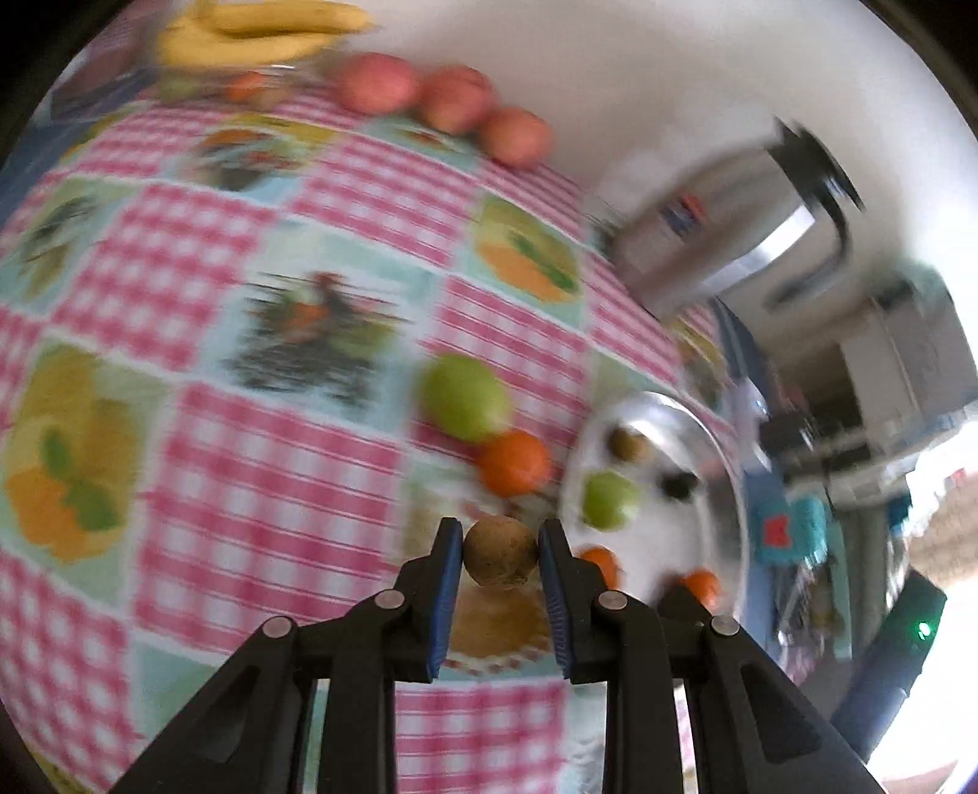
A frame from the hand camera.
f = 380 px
### Estimate the offset from the camera to the steel kettle in m, expressed along x right, y down, z forward.
(0.221, -0.198, 0.246)

